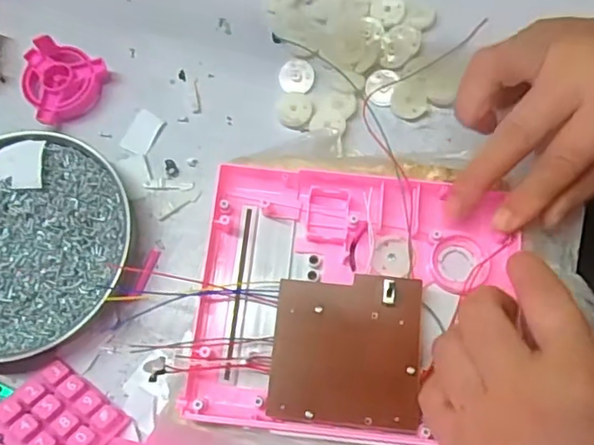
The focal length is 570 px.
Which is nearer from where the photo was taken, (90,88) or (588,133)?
(588,133)

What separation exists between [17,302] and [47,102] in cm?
13.1

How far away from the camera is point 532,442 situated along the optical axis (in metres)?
0.224

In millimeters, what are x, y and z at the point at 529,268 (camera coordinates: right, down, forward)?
(103, 21, 255)

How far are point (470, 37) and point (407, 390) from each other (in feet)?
0.786

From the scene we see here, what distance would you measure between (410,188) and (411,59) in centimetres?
10.9

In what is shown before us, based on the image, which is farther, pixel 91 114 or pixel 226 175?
pixel 91 114

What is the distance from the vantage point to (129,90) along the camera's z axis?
1.271ft

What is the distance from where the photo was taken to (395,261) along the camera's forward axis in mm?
309

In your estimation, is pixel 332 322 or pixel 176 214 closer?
pixel 332 322

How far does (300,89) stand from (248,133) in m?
0.045

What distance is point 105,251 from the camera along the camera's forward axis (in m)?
0.346

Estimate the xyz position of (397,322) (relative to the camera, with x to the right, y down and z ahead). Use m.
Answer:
(0.051, 0.050, 0.290)

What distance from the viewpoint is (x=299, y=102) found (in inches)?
14.55

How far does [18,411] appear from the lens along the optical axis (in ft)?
1.003

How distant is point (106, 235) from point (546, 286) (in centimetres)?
24.5

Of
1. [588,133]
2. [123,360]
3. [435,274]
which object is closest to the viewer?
[588,133]

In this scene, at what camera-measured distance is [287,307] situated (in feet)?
0.962

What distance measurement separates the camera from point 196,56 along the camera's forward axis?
39.1 cm

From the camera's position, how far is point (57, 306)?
13.26 inches

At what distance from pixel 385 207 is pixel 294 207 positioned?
0.163 ft

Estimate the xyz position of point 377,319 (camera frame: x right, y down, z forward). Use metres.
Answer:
(0.041, 0.049, 0.291)

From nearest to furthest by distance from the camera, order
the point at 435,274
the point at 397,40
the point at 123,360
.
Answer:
1. the point at 435,274
2. the point at 123,360
3. the point at 397,40
